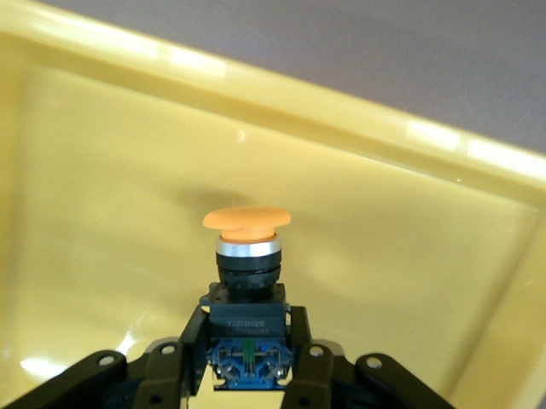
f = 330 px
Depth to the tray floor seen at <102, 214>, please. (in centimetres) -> Approx. 18.5 cm
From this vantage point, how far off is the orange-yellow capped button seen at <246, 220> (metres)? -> Approx. 0.139 m
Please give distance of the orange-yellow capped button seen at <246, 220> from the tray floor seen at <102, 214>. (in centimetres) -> Approx. 9.7 cm
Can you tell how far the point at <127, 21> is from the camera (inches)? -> Approx. 6.3 in
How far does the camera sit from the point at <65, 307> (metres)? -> Approx. 0.201 m
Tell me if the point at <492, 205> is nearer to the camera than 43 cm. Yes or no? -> Yes
